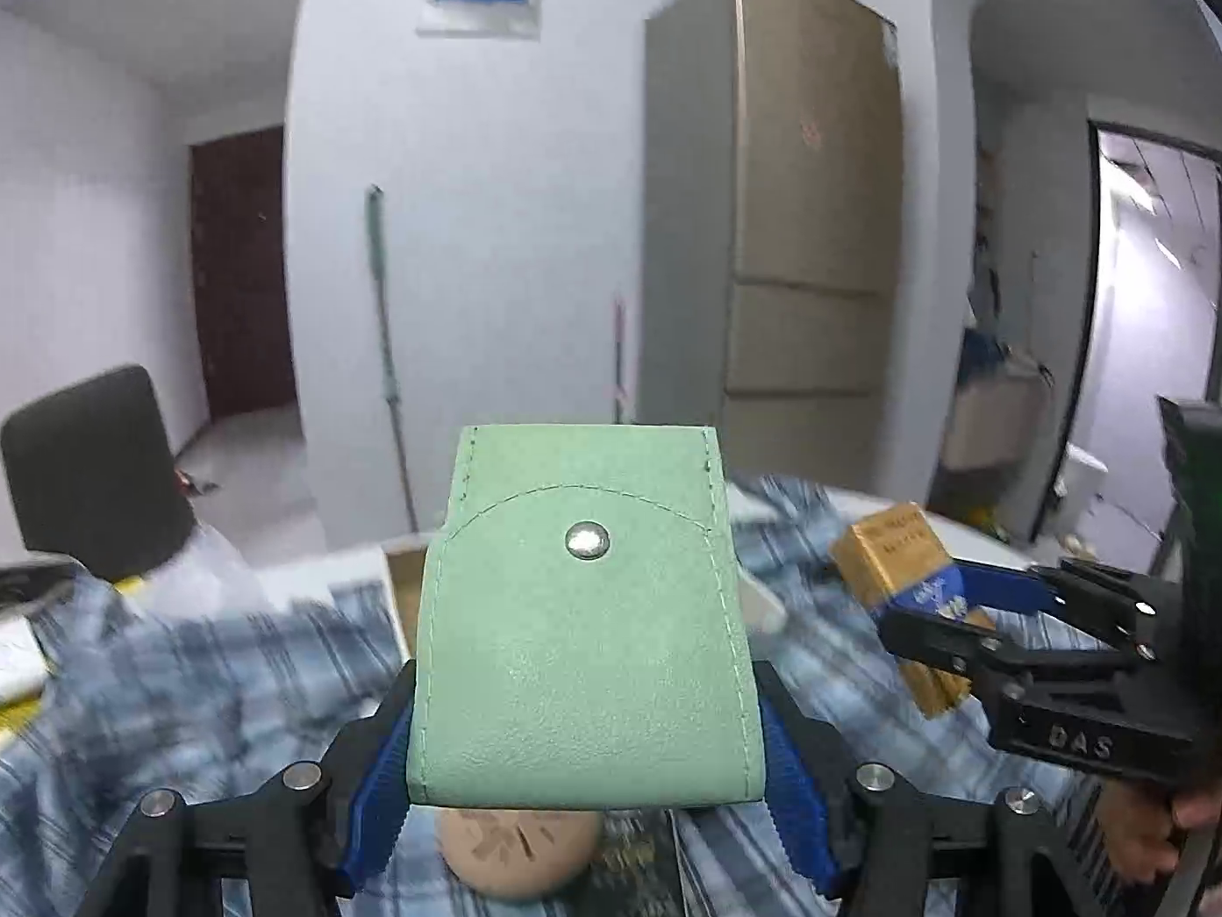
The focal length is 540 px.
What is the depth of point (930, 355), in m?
1.366
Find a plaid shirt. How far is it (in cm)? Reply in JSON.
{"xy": [201, 709], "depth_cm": 24.7}
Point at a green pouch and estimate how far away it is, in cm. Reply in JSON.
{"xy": [586, 681], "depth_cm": 10.2}
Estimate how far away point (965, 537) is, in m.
0.533
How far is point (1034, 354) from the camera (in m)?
1.790
